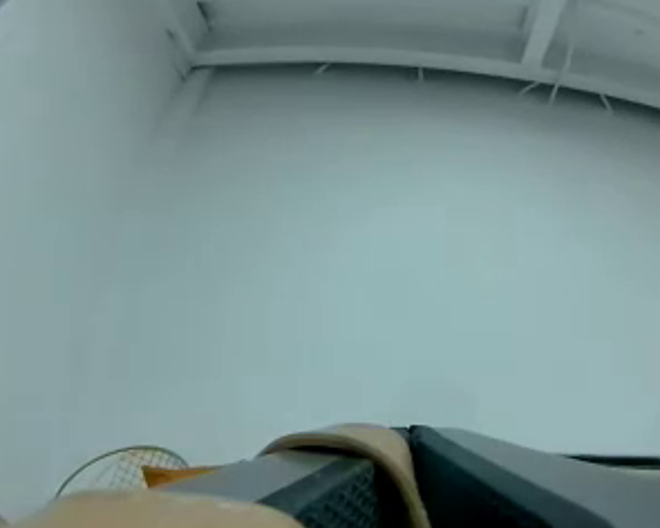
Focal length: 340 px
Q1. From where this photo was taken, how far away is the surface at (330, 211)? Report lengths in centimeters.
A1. about 156.8 centimeters

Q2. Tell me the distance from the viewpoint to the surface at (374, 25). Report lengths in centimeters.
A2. about 172.3 centimeters

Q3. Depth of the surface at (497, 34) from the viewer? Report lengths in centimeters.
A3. about 154.2 centimeters

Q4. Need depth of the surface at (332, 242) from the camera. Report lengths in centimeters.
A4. about 150.9 centimeters

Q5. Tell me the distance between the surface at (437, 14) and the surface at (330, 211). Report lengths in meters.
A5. about 1.272 meters

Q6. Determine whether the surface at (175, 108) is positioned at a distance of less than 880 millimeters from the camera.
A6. no

